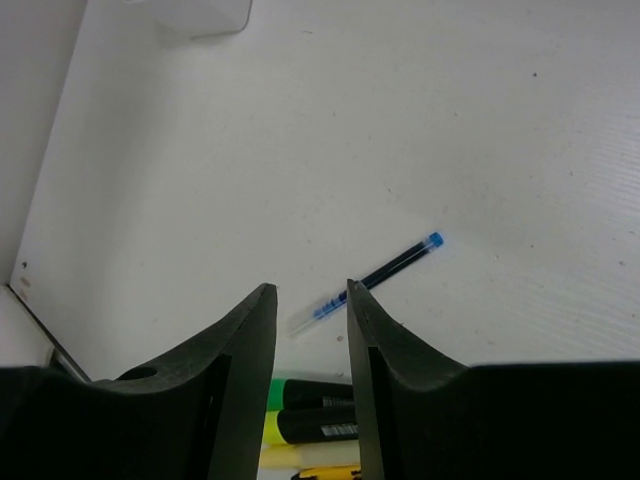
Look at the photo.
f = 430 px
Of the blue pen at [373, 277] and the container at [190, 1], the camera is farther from the container.
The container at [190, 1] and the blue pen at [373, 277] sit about 27.2 cm from each other.
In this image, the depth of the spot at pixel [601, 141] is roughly 23.3 cm.
